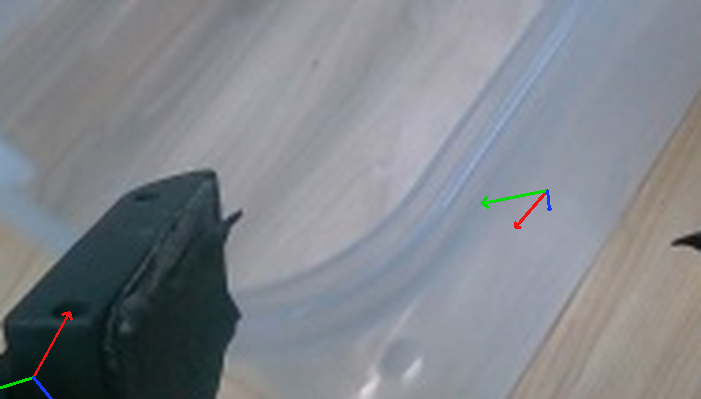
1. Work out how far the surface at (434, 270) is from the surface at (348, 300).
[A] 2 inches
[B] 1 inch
[B] 1 inch
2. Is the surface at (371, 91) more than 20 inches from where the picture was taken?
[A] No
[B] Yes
[A] No
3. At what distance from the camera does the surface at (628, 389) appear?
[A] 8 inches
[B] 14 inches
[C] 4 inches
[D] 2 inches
[A] 8 inches
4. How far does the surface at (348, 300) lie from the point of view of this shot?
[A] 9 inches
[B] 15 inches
[A] 9 inches
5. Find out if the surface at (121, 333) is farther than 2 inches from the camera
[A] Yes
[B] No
[A] Yes
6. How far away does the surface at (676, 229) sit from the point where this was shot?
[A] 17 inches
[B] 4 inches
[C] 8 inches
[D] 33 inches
[C] 8 inches
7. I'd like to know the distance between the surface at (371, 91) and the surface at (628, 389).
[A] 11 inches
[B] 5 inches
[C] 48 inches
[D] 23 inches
[B] 5 inches
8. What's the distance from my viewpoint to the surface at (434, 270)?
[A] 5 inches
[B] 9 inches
[B] 9 inches
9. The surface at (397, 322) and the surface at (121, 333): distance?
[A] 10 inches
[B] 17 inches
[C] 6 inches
[C] 6 inches
